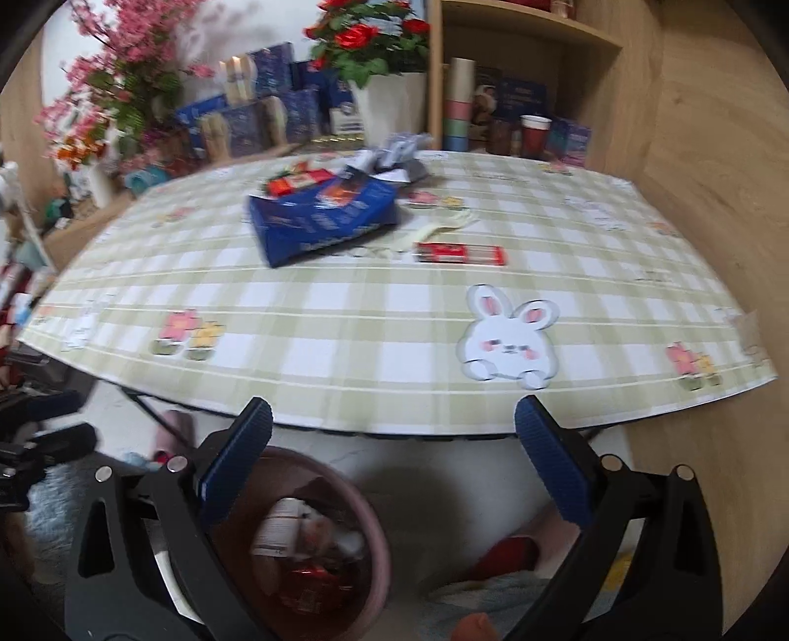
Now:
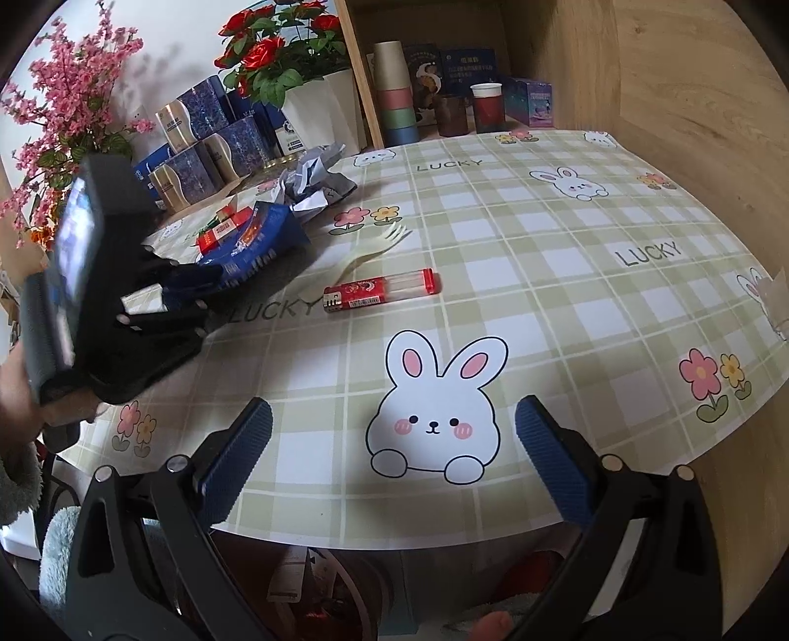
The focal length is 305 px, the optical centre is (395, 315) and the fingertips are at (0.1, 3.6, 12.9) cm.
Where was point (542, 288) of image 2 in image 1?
[577, 279]
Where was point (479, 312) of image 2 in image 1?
[534, 284]
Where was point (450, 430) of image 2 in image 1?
[522, 353]
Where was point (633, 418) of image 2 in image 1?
[638, 371]
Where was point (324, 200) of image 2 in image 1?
[406, 178]
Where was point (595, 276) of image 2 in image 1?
[612, 280]
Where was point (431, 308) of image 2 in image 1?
[500, 274]
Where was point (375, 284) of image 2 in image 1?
[459, 248]
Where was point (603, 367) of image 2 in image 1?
[617, 335]
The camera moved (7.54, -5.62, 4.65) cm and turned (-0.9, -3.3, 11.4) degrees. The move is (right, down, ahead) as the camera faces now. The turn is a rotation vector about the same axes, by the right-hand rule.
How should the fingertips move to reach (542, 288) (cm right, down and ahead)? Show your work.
Same point in image 1: (577, 279)
Lens distortion: too large to triangulate
Depth by eye ≈ 20.1 cm
Right of the camera ≈ 10.7 cm
Down from the camera ≈ -2.0 cm
Offset = (right, down, depth) - fingertips = (10.7, -2.0, 20.1) - (0.1, 3.6, 12.9) = (10.6, -5.6, 7.2) cm
Between the fingers? no
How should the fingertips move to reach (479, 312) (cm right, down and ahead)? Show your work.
Same point in image 1: (534, 284)
Lens distortion: too large to triangulate
Depth by eye ≈ 19.8 cm
Right of the camera = (x - centre x) · depth / focal length = (479 - 395) · 19.8 / 305 = 5.5 cm
Down from the camera = (y - centre y) · depth / focal length = (312 - 315) · 19.8 / 305 = -0.2 cm
Offset = (right, down, depth) - fingertips = (5.5, -0.2, 19.8) - (0.1, 3.6, 12.9) = (5.4, -3.8, 6.9) cm
Between the fingers? no
